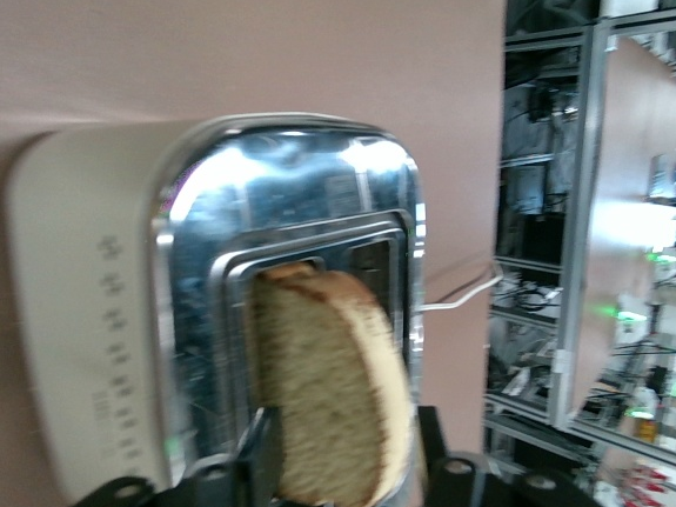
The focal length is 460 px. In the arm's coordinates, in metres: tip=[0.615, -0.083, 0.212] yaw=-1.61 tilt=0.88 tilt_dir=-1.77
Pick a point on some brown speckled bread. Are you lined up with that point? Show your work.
Brown speckled bread: at (330, 380)
Spot straight below the gripper: (296, 402)
Error right in the image ≈ 0.006 m
Error up in the image ≈ 0.012 m
Image right, in the arm's axes = (cos(yaw), sin(yaw)) = (cos(-1.61), sin(-1.61)) = (-0.039, -0.999)
Image up, in the arm's axes = (-sin(yaw), cos(yaw)) = (0.999, -0.039)
Move = error right × image right + error up × image up = 0.006 × (-0.039, -0.999) + 0.012 × (0.999, -0.039) = (0.012, -0.006) m
Target = tip + move = (0.615, -0.083) + (0.012, -0.006) = (0.627, -0.089) m
Length of the move = √(0.012² + (-0.006)²) = 0.013 m
Lined up (within 0.02 m)? 0.013 < 0.02, so yes
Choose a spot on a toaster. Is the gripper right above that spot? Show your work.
Toaster: at (84, 332)
Spot straight below the gripper: (296, 402)
Error right in the image ≈ -0.047 m
Error up in the image ≈ 0.025 m
Image right, in the arm's axes = (cos(yaw), sin(yaw)) = (cos(-1.61), sin(-1.61)) = (-0.039, -0.999)
Image up, in the arm's axes = (-sin(yaw), cos(yaw)) = (0.999, -0.039)
Move = error right × image right + error up × image up = -0.047 × (-0.039, -0.999) + 0.025 × (0.999, -0.039) = (0.027, 0.046) m
Target = tip + move = (0.615, -0.083) + (0.027, 0.046) = (0.642, -0.037) m
Length of the move = √(0.027² + 0.046²) = 0.053 m
Lined up (within 0.02 m)? 0.053 ≥ 0.02, so no
